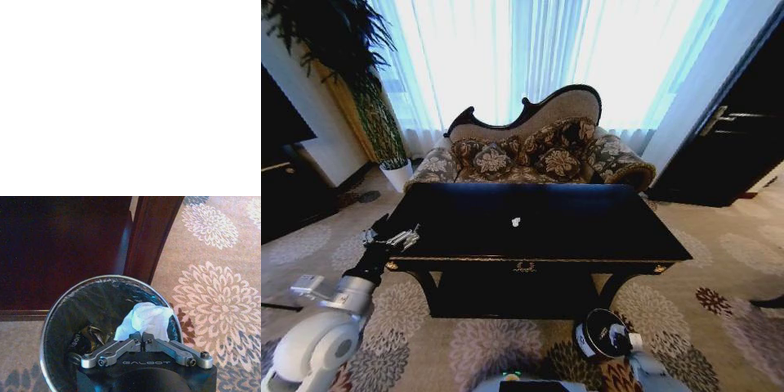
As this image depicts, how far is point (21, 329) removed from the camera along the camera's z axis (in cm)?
49.0

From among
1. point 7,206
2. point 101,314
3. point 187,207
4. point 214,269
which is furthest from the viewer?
point 187,207

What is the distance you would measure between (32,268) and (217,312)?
655 millimetres

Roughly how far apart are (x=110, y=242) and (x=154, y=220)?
1.084 feet

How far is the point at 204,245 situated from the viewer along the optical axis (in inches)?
32.36

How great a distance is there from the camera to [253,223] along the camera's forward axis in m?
1.010

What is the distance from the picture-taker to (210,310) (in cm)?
65.5

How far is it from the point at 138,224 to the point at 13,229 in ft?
1.487

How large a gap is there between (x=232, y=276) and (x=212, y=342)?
0.351 m

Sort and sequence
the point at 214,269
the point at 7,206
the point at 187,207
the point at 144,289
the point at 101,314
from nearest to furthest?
the point at 144,289, the point at 101,314, the point at 7,206, the point at 214,269, the point at 187,207

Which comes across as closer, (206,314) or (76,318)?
(76,318)

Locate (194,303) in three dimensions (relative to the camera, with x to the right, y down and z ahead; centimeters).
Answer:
(24.1, 3.7, 65.4)

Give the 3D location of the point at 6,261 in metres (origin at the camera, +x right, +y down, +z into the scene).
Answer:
(-0.354, -0.094, 0.495)

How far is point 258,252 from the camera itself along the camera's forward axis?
89.2 centimetres

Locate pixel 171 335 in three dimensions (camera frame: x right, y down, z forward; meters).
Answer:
(0.074, 0.075, 0.311)

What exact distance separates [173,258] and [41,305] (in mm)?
535

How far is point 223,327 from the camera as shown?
0.631m

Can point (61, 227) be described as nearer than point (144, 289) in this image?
No

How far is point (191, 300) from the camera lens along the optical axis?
0.657 m

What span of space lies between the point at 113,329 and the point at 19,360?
259mm

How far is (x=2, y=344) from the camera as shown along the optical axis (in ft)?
1.513

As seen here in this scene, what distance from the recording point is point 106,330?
0.491 m

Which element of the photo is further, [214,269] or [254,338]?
[214,269]
